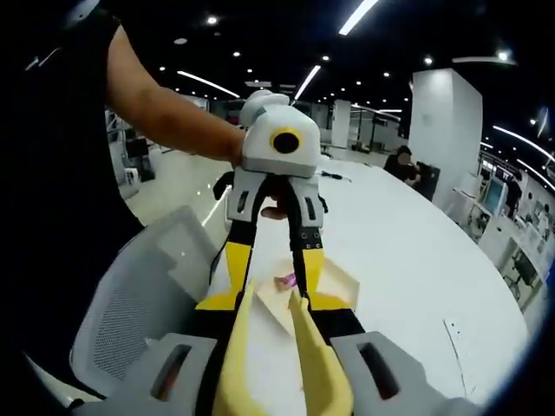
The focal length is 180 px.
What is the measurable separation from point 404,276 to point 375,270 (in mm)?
97

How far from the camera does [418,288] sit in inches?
13.97

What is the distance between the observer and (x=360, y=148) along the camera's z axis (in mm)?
5604

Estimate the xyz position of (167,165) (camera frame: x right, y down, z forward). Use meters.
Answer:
(-2.869, -1.257, 4.256)

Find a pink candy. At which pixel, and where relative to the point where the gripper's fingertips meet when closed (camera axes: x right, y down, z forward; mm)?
(284, 280), offset (12, 93, 253)

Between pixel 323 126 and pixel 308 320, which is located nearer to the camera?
pixel 308 320

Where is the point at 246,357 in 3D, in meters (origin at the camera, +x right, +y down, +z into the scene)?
(-0.047, 0.248, 0.239)

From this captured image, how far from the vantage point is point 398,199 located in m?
0.901

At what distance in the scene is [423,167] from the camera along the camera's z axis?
1923 millimetres

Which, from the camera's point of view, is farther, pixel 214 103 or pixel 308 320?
pixel 214 103

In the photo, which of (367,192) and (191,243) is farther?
(367,192)

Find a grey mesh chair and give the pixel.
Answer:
[130, 312]

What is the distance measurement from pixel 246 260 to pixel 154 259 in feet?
0.879

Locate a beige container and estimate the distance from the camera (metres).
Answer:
[342, 281], 0.386 metres

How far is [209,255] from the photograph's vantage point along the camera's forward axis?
0.450 meters

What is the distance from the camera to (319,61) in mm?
3006

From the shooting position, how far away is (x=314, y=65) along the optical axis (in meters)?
3.230

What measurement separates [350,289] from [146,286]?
42.3 cm

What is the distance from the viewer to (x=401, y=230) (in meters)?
0.613

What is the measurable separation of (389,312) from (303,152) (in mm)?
393
